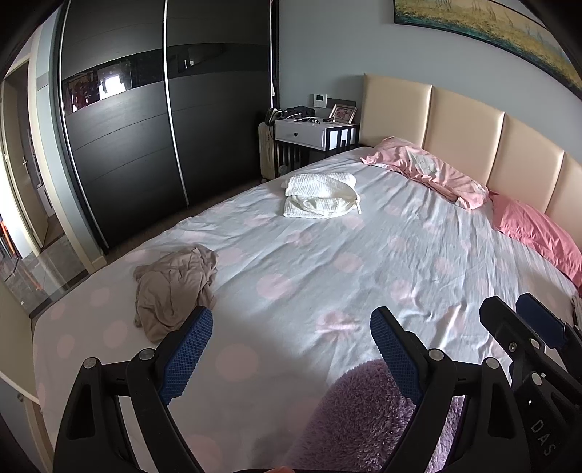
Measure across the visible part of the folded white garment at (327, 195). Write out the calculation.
Physical size: about 24.8 cm
Edge pixels: (286, 196), (358, 195)
Size in the image = sqrt((358 - 286)^2 + (196 - 195)^2) = 72 px
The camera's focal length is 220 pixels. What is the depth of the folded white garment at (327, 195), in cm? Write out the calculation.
Depth = focal length * physical size / size in the image = 220 * 24.8 / 72 = 75.8 cm
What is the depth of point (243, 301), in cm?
43.2
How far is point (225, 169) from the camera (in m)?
1.594
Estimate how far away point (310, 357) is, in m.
0.339
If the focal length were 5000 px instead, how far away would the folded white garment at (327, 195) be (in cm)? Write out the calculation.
Depth = focal length * physical size / size in the image = 5000 * 24.8 / 72 = 1722.2 cm
